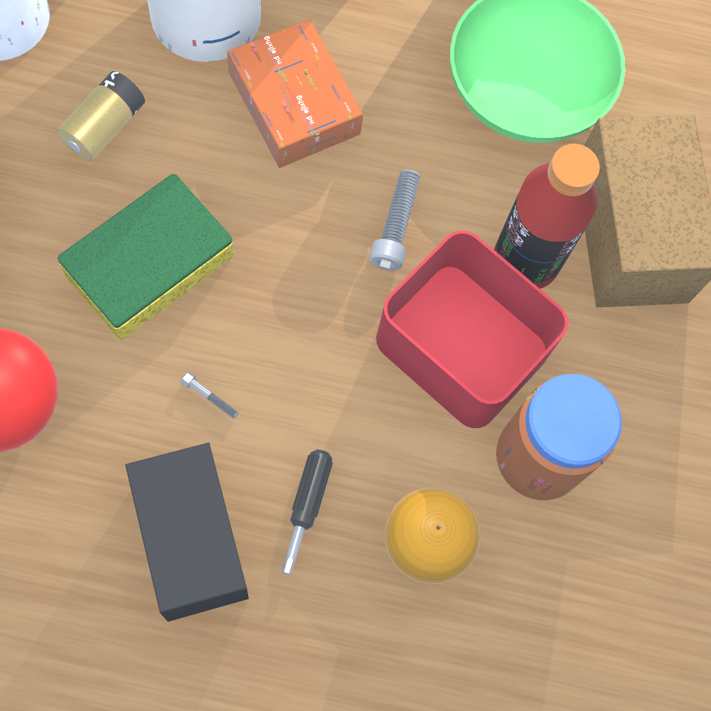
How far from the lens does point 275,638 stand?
2.534 feet

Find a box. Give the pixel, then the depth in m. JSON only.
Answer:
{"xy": [648, 212], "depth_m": 0.810}

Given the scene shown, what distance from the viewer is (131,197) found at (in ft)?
2.84

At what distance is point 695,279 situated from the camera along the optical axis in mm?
818

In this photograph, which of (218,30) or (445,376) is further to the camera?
(218,30)

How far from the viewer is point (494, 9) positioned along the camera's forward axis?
0.91 meters

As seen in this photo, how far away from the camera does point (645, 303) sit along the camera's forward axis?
0.86m

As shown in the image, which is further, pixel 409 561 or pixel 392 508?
pixel 392 508

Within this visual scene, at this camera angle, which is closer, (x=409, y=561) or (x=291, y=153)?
(x=409, y=561)

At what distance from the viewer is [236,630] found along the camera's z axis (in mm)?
772

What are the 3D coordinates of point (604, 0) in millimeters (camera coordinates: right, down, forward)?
(201, -287, 946)

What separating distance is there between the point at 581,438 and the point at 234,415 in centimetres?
24.1

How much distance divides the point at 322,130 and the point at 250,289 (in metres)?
0.13

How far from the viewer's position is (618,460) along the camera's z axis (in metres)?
0.83

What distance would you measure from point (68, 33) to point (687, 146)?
0.47m

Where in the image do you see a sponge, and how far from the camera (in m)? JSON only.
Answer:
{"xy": [146, 256], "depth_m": 0.817}

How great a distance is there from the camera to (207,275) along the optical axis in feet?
2.78

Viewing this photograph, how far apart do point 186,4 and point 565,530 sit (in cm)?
45.5

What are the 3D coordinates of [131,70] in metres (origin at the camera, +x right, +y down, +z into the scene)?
(-0.172, -0.218, 0.897)
